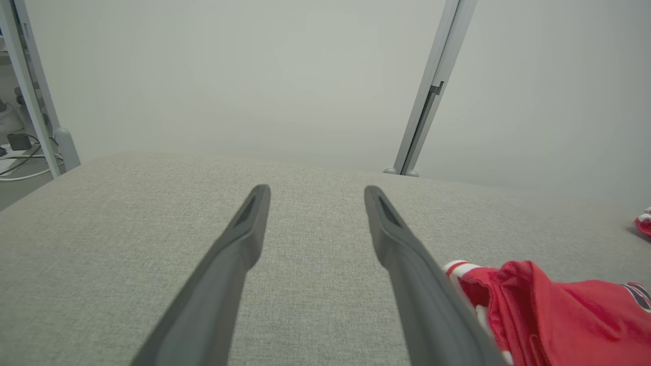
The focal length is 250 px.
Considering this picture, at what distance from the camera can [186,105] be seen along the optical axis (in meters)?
0.671

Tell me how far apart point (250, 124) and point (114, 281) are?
553mm

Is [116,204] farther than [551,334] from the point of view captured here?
Yes

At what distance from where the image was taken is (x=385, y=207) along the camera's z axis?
0.294 ft

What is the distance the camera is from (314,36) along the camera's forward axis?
0.589m

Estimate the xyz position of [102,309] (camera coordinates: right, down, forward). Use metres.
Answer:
(-0.162, 0.097, 0.173)

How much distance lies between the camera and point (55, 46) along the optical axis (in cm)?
59.5

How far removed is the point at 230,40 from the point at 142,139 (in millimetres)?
397

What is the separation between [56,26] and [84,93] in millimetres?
169

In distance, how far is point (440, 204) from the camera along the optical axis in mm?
361

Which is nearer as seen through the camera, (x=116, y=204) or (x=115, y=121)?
(x=116, y=204)

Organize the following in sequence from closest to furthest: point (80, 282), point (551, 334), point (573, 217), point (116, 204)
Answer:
point (551, 334)
point (80, 282)
point (116, 204)
point (573, 217)

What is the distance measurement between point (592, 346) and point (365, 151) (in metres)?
0.607

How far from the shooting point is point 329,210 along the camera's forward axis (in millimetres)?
313

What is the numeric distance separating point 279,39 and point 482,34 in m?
0.488

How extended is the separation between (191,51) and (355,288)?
0.667m

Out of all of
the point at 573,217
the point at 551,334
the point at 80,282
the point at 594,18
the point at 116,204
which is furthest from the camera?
the point at 594,18

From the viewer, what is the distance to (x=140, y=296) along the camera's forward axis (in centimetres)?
18.5

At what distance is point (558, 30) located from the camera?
574 mm

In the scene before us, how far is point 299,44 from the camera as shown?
1.962ft

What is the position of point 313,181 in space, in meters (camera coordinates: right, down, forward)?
(-0.017, 0.009, 0.379)

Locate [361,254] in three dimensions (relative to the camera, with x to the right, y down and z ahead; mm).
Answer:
(37, 80, 251)

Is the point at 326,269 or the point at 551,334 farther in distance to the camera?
the point at 326,269
